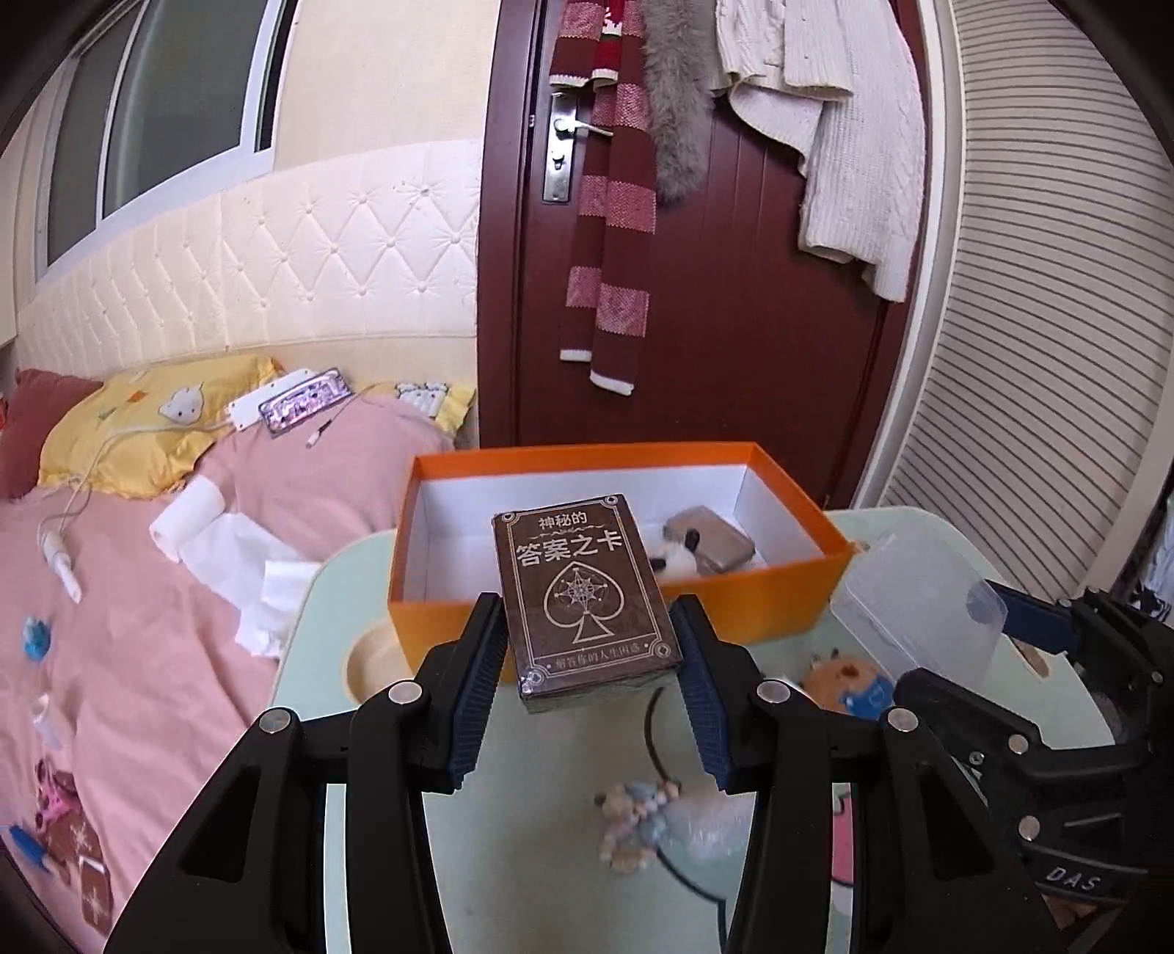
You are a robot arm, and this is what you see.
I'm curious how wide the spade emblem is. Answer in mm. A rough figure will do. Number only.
18

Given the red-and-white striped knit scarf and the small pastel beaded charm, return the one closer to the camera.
small pastel beaded charm

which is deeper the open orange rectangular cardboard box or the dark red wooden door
dark red wooden door

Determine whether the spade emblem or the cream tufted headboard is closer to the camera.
spade emblem

